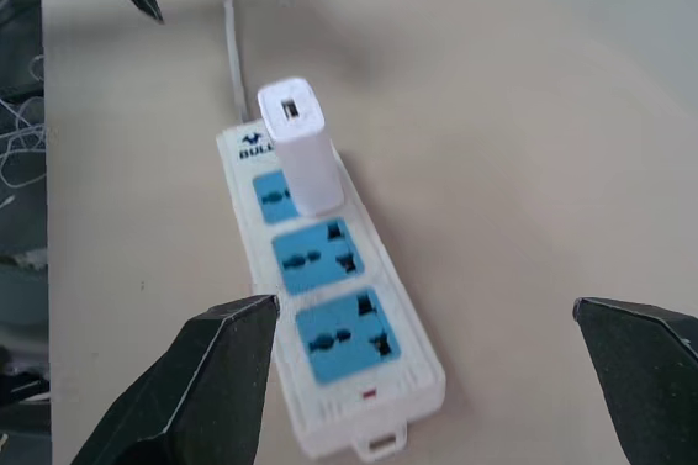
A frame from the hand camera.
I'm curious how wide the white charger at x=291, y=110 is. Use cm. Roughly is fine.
That'd be about 2 centimetres.
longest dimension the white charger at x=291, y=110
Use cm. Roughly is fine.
That's around 6 centimetres.
